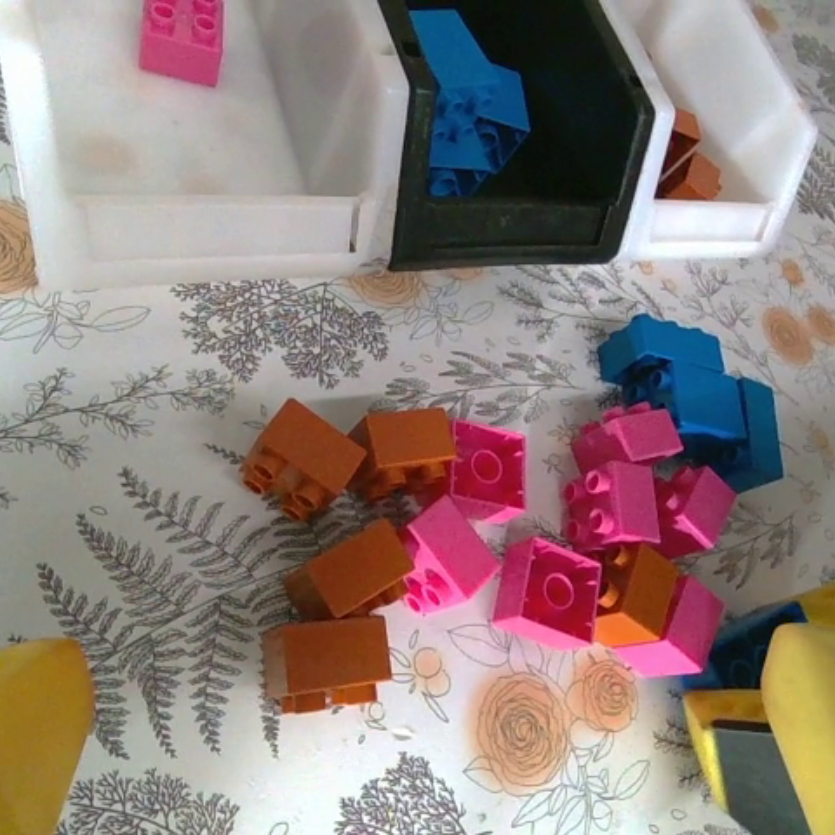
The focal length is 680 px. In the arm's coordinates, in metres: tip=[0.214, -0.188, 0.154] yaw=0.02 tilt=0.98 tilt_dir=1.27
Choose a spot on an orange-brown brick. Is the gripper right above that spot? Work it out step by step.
Orange-brown brick: at (324, 661)
Spot straight below the gripper: (234, 714)
Gap right in the image ≈ 0.018 m
Gap up in the image ≈ 0.013 m
Image right, in the arm's axes = (cos(yaw), sin(yaw)) = (cos(0.02), sin(0.02)) = (1.000, 0.020)
Image up, in the arm's axes = (-sin(yaw), cos(yaw)) = (-0.020, 1.000)
Move = gap right × image right + gap up × image up = 0.018 × (1.000, 0.020) + 0.013 × (-0.020, 1.000) = (0.018, 0.013) m
New position = tip + move = (0.214, -0.188) + (0.018, 0.013) = (0.232, -0.175) m
Length of the move = √(0.018² + 0.013²) = 0.022 m
Lined up (within 0.02 m)? 0.022 ≥ 0.02, so no
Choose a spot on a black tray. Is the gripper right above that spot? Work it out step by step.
Black tray: at (501, 235)
Spot straight below the gripper: (234, 714)
Gap right in the image ≈ 0.083 m
Gap up in the image ≈ 0.182 m
Image right, in the arm's axes = (cos(yaw), sin(yaw)) = (cos(0.02), sin(0.02)) = (1.000, 0.020)
Image up, in the arm's axes = (-sin(yaw), cos(yaw)) = (-0.020, 1.000)
Move = gap right × image right + gap up × image up = 0.083 × (1.000, 0.020) + 0.182 × (-0.020, 1.000) = (0.079, 0.184) m
New position = tip + move = (0.214, -0.188) + (0.079, 0.184) = (0.293, -0.004) m
Length of the move = √(0.079² + 0.184²) = 0.200 m
Lined up (within 0.02 m)? 0.200 ≥ 0.02, so no
